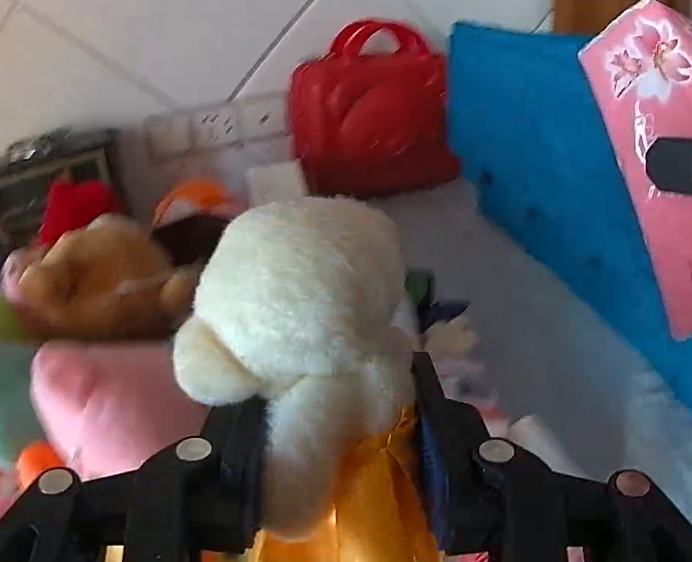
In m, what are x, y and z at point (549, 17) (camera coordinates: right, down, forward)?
(0.476, -0.599, 0.869)

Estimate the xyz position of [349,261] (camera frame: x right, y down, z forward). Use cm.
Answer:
(0.1, -0.5, 10.8)

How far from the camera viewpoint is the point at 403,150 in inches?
29.20

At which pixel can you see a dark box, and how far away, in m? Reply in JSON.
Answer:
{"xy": [41, 189], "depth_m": 0.603}

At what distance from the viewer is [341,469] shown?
0.098 m

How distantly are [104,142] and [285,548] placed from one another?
69.2 centimetres

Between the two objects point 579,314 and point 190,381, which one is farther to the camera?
point 579,314

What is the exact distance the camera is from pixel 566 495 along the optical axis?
73mm

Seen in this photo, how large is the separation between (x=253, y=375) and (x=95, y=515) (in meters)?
0.049

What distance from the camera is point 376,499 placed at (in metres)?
0.093

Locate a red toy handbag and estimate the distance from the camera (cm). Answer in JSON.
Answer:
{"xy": [369, 113], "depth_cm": 69.6}

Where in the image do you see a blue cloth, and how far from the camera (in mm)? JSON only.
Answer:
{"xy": [531, 159], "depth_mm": 506}

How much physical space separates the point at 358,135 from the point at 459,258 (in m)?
0.254

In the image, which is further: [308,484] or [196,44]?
[196,44]

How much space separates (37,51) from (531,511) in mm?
863

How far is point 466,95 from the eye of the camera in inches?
24.37

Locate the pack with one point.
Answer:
(671, 244)

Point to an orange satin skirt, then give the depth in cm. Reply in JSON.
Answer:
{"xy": [347, 558], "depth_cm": 8.8}

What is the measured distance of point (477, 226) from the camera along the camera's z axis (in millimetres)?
710

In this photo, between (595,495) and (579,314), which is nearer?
(595,495)

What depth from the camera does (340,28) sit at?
2.477 feet

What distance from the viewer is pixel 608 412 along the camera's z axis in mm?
404
